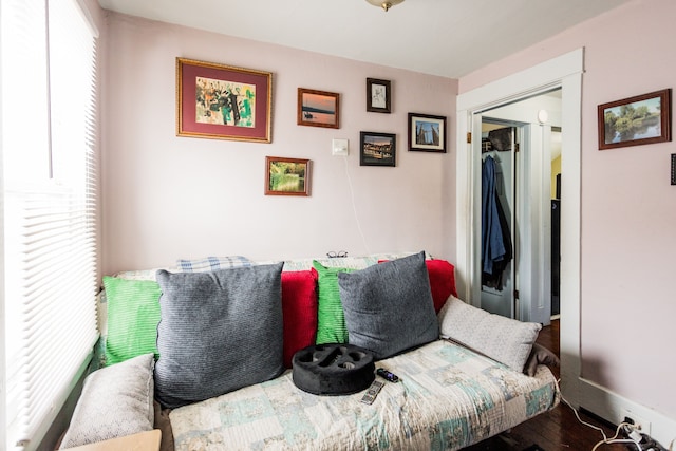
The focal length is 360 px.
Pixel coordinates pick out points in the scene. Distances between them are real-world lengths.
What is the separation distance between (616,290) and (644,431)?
715 millimetres

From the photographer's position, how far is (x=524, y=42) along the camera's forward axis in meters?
2.34

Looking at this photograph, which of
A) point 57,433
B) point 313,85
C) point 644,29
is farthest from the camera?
point 313,85

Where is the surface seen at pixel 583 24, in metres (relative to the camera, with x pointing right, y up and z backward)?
(1.45, 1.18, -2.09)

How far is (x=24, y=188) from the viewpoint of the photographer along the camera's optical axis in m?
1.11

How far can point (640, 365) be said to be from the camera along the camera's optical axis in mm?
1885

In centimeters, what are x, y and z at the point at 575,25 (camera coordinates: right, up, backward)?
(142, 120, -213)

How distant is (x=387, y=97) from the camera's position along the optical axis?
8.86ft

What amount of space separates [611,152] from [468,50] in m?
1.12

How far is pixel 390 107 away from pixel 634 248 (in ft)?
5.83

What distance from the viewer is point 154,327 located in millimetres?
1637

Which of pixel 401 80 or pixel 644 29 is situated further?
pixel 401 80

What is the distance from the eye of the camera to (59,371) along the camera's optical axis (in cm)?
133

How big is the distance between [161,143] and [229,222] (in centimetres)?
61

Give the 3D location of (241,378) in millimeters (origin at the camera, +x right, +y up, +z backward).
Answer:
(-425, -673, -1562)

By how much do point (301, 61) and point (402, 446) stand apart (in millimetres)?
2303

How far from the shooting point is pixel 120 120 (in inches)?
80.0

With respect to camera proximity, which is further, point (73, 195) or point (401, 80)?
point (401, 80)

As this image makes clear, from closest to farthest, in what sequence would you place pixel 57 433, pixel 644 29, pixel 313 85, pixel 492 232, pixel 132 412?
1. pixel 132 412
2. pixel 57 433
3. pixel 644 29
4. pixel 313 85
5. pixel 492 232

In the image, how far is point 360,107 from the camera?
264cm

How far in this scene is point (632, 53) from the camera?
1.88 metres

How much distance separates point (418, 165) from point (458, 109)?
62cm

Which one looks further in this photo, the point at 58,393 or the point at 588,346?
the point at 588,346
